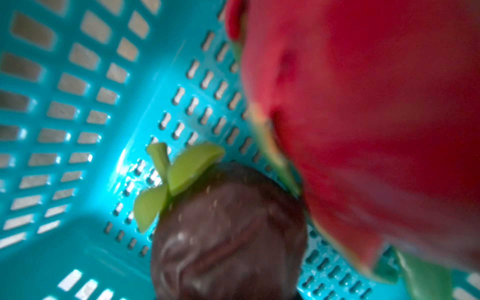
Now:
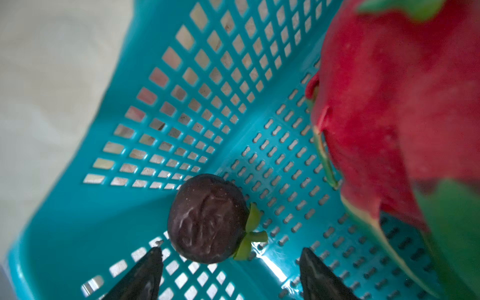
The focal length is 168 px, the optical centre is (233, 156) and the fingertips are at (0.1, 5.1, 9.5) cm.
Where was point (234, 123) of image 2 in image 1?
[114, 104]
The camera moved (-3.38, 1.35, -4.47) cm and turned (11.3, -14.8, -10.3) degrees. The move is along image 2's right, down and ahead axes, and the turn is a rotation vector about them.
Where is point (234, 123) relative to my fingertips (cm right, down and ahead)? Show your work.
In image 1: (114, 104)
Lens distortion: small
With the camera's turn undone = (114, 104) rotated by (-11.3, 14.8, 10.3) degrees = (180, 129)
Parallax in x = 180 - 234 = -54 px
Pixels from centre = 180 - 233 = -53 px
Depth = (focal length * move right - pixels from centre * move ahead) / parallax = (168 * (-3.38) - (-53) * (-4.47)) / (-54) = (-567.84 - 236.91) / (-54) = -804.75 / (-54) = 14.9 cm
Right of the camera: about 0.0 cm
Down from the camera: about -2.7 cm
Offset = (right, down, depth) - fingertips = (0.0, -2.7, 14.9) - (0.1, 5.1, 9.5) = (-0.1, -7.8, 5.4) cm
Between the fingers? no
